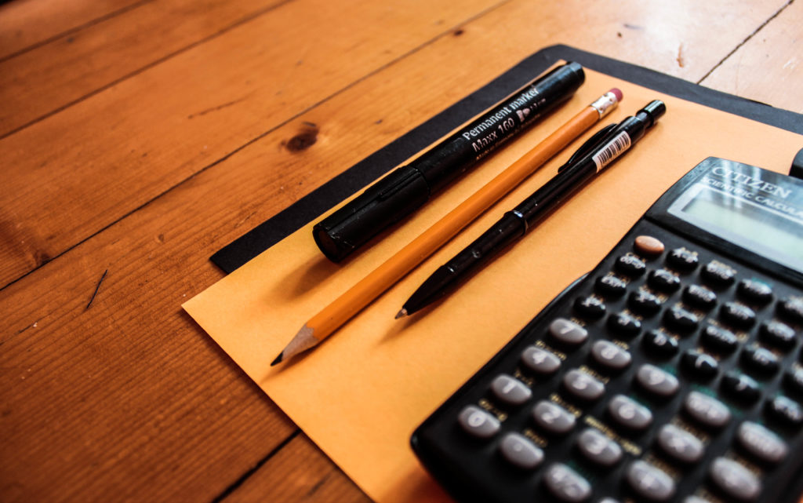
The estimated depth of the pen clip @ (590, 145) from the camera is 32 cm.
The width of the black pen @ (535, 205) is 1 cm.
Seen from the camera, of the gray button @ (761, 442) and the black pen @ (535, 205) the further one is the black pen.
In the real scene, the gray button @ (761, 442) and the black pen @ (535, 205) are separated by 12 cm, point to point.
